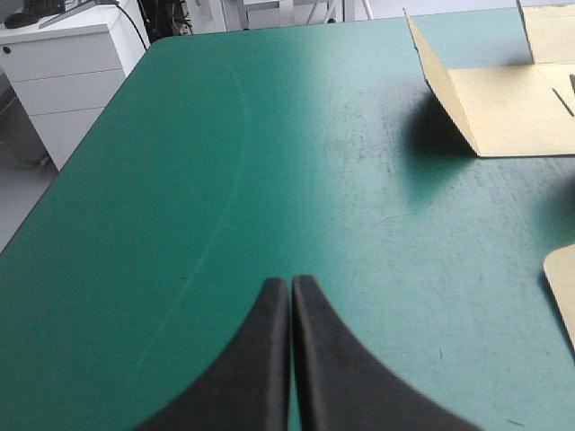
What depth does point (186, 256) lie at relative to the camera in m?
0.367

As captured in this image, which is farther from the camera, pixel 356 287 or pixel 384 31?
pixel 384 31

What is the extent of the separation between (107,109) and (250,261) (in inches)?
13.30

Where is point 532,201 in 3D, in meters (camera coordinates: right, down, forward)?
(0.207, 0.007, 0.374)

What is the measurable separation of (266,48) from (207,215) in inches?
14.44

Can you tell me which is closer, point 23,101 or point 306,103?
point 306,103

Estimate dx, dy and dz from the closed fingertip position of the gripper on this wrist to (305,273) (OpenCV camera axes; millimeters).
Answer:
(15, 30, 221)

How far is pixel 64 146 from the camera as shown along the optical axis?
5.932 feet

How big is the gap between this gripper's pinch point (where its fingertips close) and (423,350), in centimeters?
19.9

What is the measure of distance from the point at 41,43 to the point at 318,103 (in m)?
1.393

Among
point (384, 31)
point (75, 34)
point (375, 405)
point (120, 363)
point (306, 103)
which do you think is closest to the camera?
point (375, 405)

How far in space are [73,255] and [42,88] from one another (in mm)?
1511

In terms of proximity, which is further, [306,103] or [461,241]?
[306,103]

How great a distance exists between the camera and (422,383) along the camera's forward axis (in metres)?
0.269

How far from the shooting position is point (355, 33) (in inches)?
26.83

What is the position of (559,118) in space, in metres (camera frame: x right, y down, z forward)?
(0.280, -0.077, 0.457)

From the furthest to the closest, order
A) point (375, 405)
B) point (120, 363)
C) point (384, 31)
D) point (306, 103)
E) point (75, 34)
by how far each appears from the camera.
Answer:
point (75, 34)
point (384, 31)
point (306, 103)
point (120, 363)
point (375, 405)

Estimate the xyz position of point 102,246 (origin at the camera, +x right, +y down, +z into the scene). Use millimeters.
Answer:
(-157, 46, 387)

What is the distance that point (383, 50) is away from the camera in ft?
2.049

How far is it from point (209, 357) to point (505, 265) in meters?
0.221

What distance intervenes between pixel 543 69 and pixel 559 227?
0.273m

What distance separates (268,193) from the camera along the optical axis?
41.7 centimetres

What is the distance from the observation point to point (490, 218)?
36.3cm

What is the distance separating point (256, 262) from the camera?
13.95 inches

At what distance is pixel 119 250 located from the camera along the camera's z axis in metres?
0.381

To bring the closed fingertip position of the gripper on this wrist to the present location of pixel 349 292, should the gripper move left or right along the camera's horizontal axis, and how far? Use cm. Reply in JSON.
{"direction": "right", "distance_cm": 4.6}

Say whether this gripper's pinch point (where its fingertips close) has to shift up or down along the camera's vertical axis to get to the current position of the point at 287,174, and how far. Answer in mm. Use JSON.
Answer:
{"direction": "up", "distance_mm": 50}
